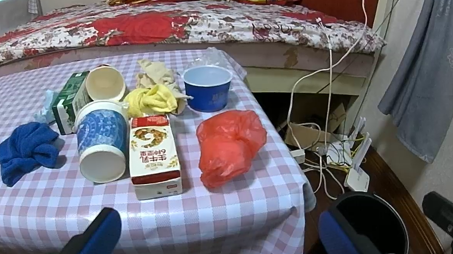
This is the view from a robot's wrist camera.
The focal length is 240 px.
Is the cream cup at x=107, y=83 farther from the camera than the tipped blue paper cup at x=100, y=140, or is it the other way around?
Looks like the cream cup.
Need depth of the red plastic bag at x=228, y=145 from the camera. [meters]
Estimated at 0.237 m.
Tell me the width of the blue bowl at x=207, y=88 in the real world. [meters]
Just about 0.070 m.
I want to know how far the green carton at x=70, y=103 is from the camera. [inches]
Estimated at 11.5 in.
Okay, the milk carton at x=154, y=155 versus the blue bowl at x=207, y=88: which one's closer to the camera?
It looks like the milk carton is nearer.
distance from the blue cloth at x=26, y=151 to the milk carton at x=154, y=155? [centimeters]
About 19.2 cm, straight-line.
